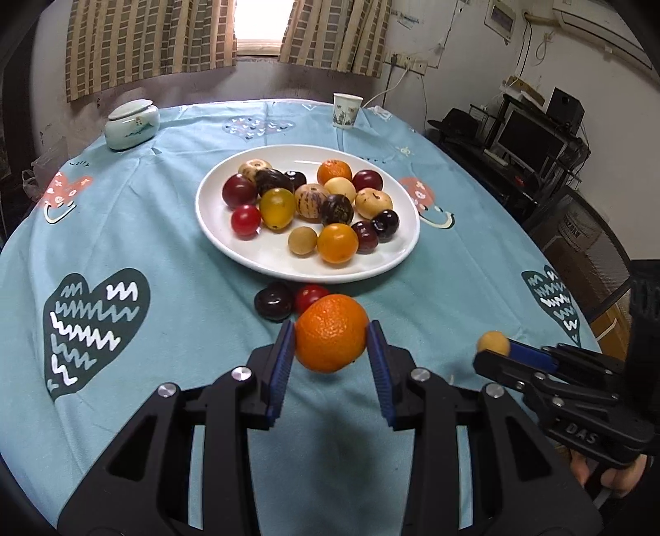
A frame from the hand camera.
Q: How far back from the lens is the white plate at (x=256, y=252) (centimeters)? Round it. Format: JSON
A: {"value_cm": 24}
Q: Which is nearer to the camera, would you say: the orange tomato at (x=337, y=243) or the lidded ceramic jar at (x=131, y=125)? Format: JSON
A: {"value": "orange tomato"}
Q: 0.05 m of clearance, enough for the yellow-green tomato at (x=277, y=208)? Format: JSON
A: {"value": true}
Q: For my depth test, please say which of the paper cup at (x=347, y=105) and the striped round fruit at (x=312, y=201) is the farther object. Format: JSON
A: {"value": "paper cup"}
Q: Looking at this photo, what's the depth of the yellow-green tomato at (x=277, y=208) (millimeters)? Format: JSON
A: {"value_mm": 243}
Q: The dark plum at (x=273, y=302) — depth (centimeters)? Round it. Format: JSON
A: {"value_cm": 19}
